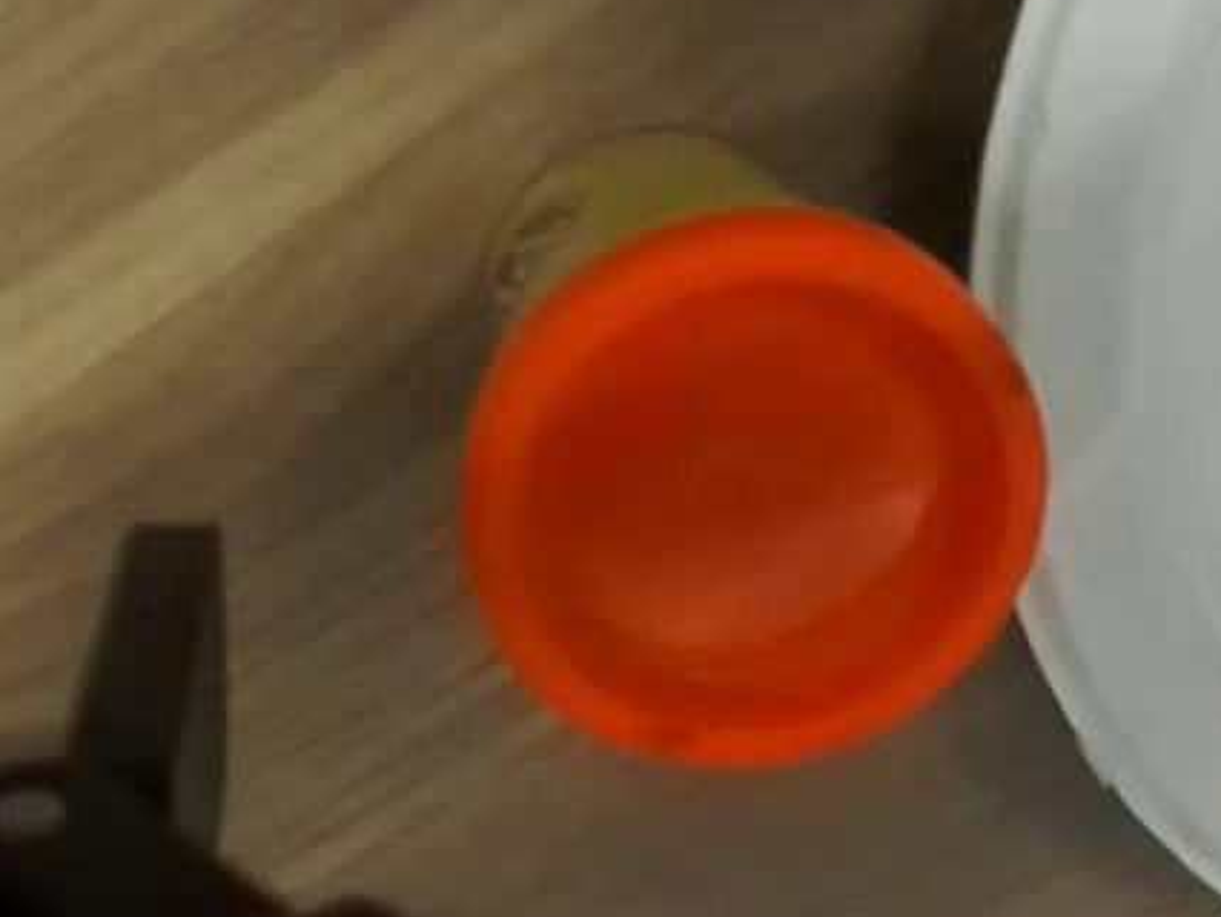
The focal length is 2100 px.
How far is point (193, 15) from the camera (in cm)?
21.8
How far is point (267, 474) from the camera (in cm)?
23.7
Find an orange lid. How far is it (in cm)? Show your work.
Position in the image: (749, 445)
Edge pixels: (475, 579), (1030, 395)
Size in pixels = sqrt((1030 - 475)**2 + (579 - 395)**2) = 585 px
True size ~ 5.0 cm
Depth = focal length * true size / size in pixels = 2100 * 5.0 / 585 = 17.9 cm
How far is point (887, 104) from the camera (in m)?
0.226
